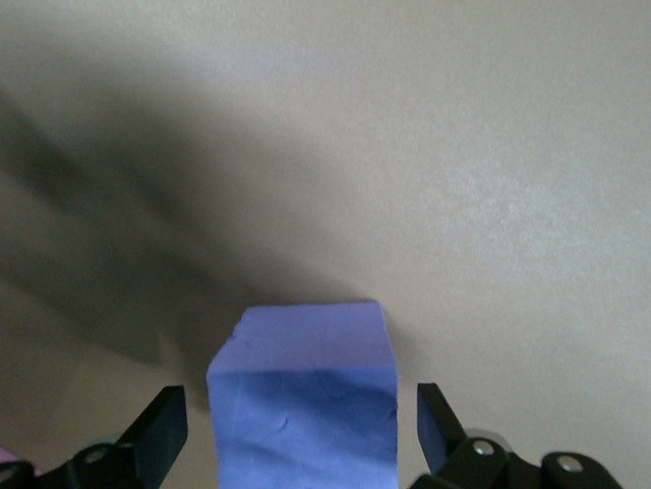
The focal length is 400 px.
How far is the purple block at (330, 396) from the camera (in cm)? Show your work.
Actual span ≈ 5.7 cm
Endpoints: (210, 398), (396, 395)
Span in pixels = √((396 - 210)² + (398 - 395)²) = 186 px
Depth = focal length · actual span / span in pixels = 400 · 5.7 / 186 = 12.3 cm
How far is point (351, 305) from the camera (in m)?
0.173
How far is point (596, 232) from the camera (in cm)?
16.7
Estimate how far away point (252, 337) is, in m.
0.142
